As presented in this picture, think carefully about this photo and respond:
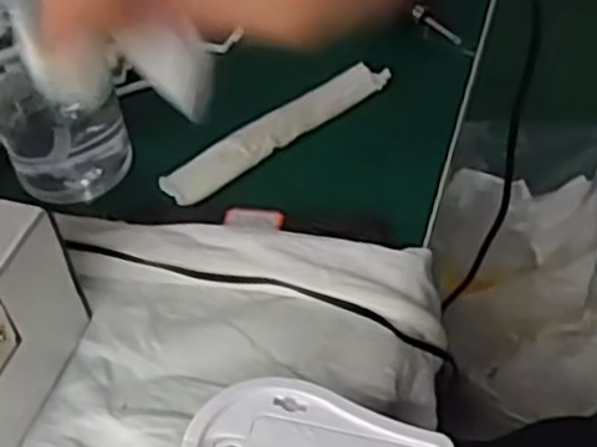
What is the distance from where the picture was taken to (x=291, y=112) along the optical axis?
17.60 inches

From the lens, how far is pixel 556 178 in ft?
3.173

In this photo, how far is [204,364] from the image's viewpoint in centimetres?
35.6

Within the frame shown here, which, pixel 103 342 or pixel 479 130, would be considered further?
pixel 479 130

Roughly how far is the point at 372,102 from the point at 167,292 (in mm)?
168

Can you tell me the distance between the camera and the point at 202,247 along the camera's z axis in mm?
382

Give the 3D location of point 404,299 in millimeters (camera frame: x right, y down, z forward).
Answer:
(47, 34, 370)

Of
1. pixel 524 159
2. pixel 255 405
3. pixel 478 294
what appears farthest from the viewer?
pixel 524 159

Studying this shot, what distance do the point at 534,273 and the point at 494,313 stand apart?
62 millimetres

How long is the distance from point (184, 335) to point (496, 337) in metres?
0.611

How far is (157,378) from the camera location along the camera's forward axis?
0.354 m

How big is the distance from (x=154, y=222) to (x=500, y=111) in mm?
645

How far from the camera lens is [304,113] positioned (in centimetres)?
44.9

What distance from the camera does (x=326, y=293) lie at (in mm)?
366

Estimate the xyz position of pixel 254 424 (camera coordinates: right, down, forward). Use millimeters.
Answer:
(-15, 69, 283)

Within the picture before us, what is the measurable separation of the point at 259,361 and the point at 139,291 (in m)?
0.068

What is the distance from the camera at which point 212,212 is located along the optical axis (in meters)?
0.398

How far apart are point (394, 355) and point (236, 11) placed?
175 mm

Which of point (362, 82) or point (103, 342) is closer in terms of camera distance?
point (103, 342)

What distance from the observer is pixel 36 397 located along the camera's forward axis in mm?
350

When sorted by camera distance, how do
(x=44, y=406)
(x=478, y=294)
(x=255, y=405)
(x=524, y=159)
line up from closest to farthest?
(x=255, y=405)
(x=44, y=406)
(x=478, y=294)
(x=524, y=159)

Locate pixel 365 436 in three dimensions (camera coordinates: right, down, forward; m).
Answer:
(0.023, 0.073, 0.282)

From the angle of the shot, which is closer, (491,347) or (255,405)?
(255,405)
